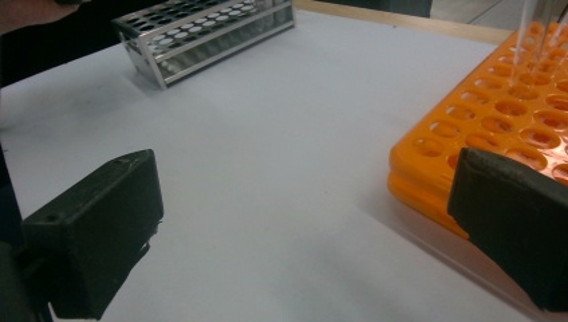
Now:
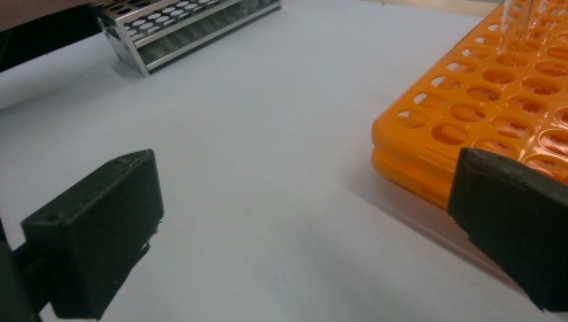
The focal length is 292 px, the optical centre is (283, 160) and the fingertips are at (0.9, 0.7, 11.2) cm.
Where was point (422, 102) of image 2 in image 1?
[437, 130]
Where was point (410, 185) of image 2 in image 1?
[426, 211]
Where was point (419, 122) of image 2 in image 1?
[435, 151]
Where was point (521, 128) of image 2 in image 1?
[533, 158]
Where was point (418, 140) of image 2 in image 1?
[435, 168]
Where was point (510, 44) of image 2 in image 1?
[521, 76]
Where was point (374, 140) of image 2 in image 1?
[391, 165]
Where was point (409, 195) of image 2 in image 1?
[424, 220]
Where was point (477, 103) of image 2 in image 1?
[491, 134]
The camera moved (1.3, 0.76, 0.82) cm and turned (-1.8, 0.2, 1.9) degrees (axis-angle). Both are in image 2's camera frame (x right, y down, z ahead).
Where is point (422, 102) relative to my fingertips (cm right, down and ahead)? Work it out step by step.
In image 1: (437, 130)
Lens distortion: small
Without the rotation = (437, 130) rotated by (1.8, -0.2, -1.9) degrees = (435, 116)
Disparity in y = 116 - 102 = 14 px
Pixels from centre = 116 - 160 = -44 px
Depth = (focal length * move down - pixels from centre * move ahead) / disparity = (292 * 0.76 - (-44) * 0.82) / 14 = (221.92 - (-36.08)) / 14 = 258 / 14 = 18.4 cm
Right of the camera = (x - centre x) * depth / focal length = (422 - 283) * 18.4 / 292 = 8.8 cm
Down from the camera = (y - centre y) * depth / focal length = (102 - 160) * 18.4 / 292 = -3.7 cm
Offset = (right, down, depth) - fingertips = (8.8, -3.7, 18.4) - (0.9, 0.7, 11.2) = (7.9, -4.4, 7.2) cm
Is that point where the fingertips would close? no
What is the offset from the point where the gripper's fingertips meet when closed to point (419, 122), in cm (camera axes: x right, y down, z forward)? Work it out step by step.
In image 1: (435, 151)
Lens distortion: small
Without the rotation = (435, 151) rotated by (1.8, -0.2, -1.9) degrees = (433, 137)
Disparity in y = 137 - 122 = 15 px
Pixels from centre = 137 - 160 = -23 px
Depth = (focal length * move down - pixels from centre * move ahead) / disparity = (292 * 0.76 - (-23) * 0.82) / 15 = (221.92 - (-18.86)) / 15 = 240.78 / 15 = 16.1 cm
Right of the camera = (x - centre x) * depth / focal length = (419 - 283) * 16.1 / 292 = 7.5 cm
Down from the camera = (y - centre y) * depth / focal length = (122 - 160) * 16.1 / 292 = -2.1 cm
Offset = (right, down, depth) - fingertips = (7.5, -2.1, 16.1) - (0.9, 0.7, 11.2) = (6.6, -2.8, 4.9) cm
Is that point where the fingertips would close? no
